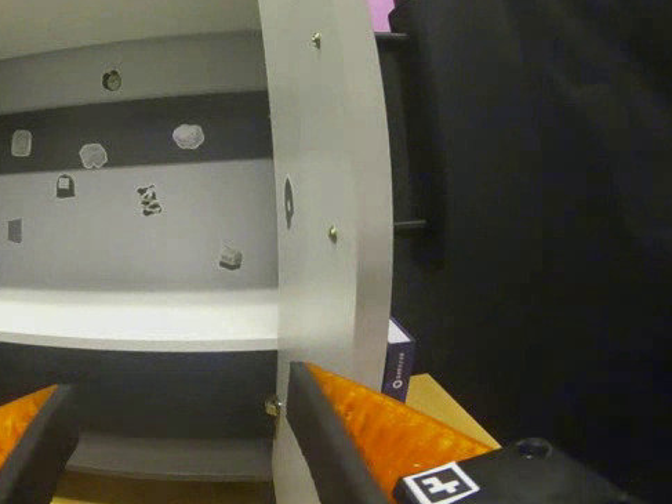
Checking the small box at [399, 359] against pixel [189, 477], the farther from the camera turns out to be the small box at [399, 359].
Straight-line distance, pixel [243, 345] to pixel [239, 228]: 30.2 centimetres.
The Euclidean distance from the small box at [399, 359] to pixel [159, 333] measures 35.2 centimetres.
